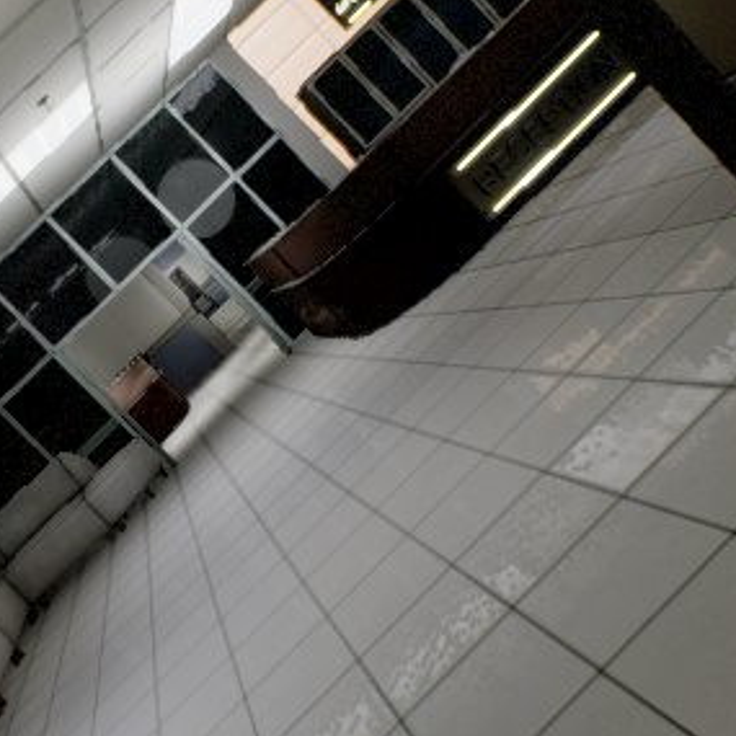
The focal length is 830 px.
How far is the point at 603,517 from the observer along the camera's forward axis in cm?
287

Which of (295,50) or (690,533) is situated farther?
(295,50)

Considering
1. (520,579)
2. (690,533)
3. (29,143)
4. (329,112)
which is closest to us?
(690,533)

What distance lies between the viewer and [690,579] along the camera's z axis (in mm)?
2380

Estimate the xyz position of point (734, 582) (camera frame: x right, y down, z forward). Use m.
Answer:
(0.85, 0.52, 2.27)

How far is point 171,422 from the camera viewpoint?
12.6 meters

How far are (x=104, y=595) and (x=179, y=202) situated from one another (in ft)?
15.9

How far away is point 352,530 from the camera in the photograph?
4.24 meters

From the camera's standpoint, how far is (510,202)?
7130 millimetres

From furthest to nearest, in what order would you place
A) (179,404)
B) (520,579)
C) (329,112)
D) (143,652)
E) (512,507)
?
(179,404) → (329,112) → (143,652) → (512,507) → (520,579)

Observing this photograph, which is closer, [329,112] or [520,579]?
[520,579]

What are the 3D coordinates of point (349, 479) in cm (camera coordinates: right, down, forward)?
(-15, 64, 489)

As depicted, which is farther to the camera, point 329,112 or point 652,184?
point 329,112

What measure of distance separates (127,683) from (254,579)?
3.44 feet

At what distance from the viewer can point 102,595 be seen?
23.5 feet

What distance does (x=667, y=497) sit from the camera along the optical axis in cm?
273

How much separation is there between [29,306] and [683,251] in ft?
24.5

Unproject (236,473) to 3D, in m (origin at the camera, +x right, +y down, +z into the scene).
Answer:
(-1.19, 0.92, 7.11)

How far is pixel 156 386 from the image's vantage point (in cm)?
1275

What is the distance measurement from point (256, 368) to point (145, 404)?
7.41ft

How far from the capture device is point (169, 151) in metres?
9.69

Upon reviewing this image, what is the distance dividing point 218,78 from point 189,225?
1.83 metres

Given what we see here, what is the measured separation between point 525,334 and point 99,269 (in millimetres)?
6303
